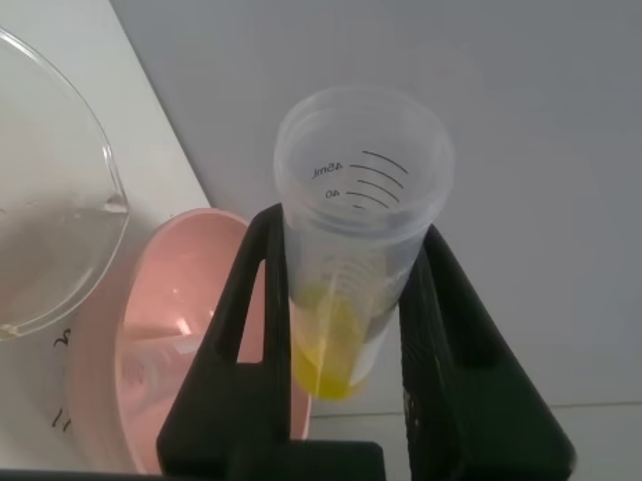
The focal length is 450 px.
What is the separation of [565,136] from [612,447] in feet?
0.83

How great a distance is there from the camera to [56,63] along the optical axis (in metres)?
0.25

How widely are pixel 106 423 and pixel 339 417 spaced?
11.66 inches

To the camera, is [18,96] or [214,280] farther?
[214,280]

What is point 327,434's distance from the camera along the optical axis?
439 millimetres

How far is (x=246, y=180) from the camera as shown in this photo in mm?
330

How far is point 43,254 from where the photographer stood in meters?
0.15

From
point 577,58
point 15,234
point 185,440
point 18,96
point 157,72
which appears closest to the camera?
point 185,440

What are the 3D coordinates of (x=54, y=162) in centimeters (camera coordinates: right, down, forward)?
(-8.6, -2.5, 14.1)

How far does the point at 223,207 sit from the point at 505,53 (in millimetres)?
215

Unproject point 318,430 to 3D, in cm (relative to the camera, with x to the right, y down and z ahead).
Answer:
(-0.3, 18.7, 44.1)

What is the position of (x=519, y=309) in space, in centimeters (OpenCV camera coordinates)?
(13.9, 4.9, 32.1)

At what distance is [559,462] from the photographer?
65mm

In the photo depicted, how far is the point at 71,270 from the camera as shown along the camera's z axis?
13.2 cm

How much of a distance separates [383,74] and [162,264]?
0.553ft

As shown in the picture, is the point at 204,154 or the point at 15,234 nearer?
the point at 15,234

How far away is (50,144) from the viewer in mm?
139

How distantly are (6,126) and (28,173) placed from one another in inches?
0.64

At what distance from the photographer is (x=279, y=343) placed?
0.09 metres

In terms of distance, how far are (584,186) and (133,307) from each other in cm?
26.6

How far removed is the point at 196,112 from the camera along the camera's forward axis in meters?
0.32

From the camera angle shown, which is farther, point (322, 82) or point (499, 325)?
point (499, 325)

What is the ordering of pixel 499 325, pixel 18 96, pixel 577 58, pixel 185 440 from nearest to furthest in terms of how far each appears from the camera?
pixel 185 440 → pixel 18 96 → pixel 577 58 → pixel 499 325
